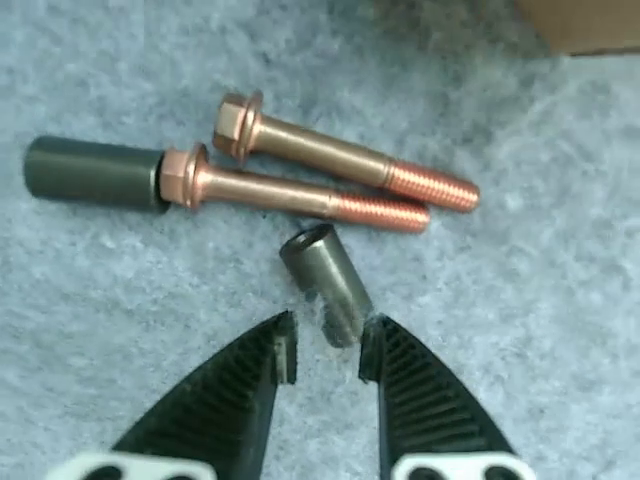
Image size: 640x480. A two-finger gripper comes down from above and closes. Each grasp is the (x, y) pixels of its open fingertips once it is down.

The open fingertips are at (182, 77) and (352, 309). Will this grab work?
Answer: Yes

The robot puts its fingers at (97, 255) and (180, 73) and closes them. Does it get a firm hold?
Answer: Yes

